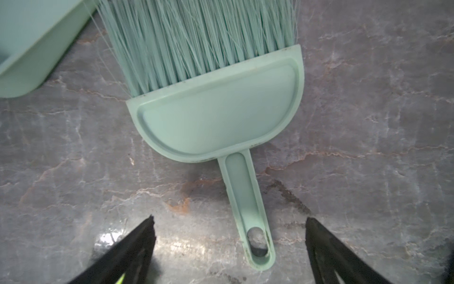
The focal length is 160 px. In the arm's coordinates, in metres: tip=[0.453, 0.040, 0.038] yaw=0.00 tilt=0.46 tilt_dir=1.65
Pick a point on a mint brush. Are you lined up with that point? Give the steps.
Mint brush: at (215, 117)
Spot straight below the gripper: (229, 209)
Gap right in the image ≈ -0.010 m
Gap up in the image ≈ 0.063 m
Image right, in the arm's axes = (cos(yaw), sin(yaw)) = (cos(0.00), sin(0.00)) = (1.000, 0.000)
Image up, in the arm's axes = (-sin(yaw), cos(yaw)) = (0.000, 1.000)
Move = gap right × image right + gap up × image up = -0.010 × (1.000, 0.000) + 0.063 × (0.000, 1.000) = (-0.010, 0.063) m
Goal = tip + move = (0.453, 0.040) + (-0.010, 0.063) = (0.443, 0.103) m
Length of the move = √((-0.010)² + 0.063²) = 0.064 m
Lined up (within 0.02 m)? 0.064 ≥ 0.02, so no
